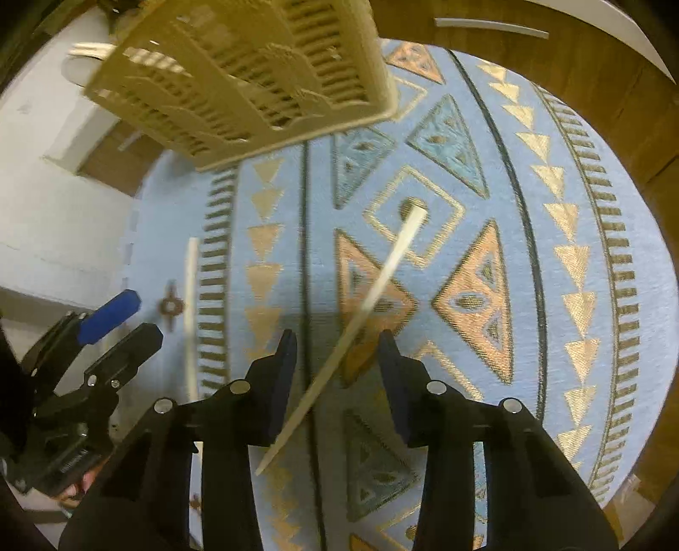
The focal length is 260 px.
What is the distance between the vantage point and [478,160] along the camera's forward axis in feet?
0.429

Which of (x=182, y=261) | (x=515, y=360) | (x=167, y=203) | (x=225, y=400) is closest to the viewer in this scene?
(x=225, y=400)

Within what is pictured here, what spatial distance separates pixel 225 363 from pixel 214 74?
0.182 meters

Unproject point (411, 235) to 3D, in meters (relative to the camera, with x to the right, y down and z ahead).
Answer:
(0.039, -0.022, 0.136)

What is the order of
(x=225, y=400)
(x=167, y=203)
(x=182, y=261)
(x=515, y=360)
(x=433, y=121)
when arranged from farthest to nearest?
(x=167, y=203)
(x=182, y=261)
(x=433, y=121)
(x=515, y=360)
(x=225, y=400)

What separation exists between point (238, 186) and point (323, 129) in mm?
77

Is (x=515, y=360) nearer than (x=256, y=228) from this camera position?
Yes

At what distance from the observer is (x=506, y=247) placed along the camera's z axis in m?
0.119

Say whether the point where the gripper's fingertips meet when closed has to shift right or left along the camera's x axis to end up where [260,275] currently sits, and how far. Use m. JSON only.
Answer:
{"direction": "left", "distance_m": 0.050}

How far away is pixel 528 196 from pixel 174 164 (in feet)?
1.057

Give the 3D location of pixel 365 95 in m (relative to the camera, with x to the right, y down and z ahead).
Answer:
(0.017, -0.113, 0.134)

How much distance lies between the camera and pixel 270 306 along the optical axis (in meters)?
0.156

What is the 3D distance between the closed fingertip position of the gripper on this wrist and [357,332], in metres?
0.014

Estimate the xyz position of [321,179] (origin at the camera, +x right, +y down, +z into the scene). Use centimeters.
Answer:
(-1.1, -6.2, 16.1)

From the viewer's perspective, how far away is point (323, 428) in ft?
0.431

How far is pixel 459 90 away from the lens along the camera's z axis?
0.141 m

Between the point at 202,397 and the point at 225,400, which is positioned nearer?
the point at 225,400

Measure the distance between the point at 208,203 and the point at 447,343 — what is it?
0.660 ft

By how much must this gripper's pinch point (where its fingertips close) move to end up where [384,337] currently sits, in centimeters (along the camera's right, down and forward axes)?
(1.9, -0.9, -1.7)

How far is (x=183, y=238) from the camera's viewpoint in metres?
0.195

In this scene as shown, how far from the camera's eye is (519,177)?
0.397 ft

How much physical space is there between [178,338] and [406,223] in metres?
0.188

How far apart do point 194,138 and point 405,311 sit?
0.634 feet

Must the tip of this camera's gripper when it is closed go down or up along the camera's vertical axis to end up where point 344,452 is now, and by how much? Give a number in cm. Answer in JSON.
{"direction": "down", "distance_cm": 6.4}

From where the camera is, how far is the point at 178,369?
17.3 centimetres

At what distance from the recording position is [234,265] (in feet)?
0.559
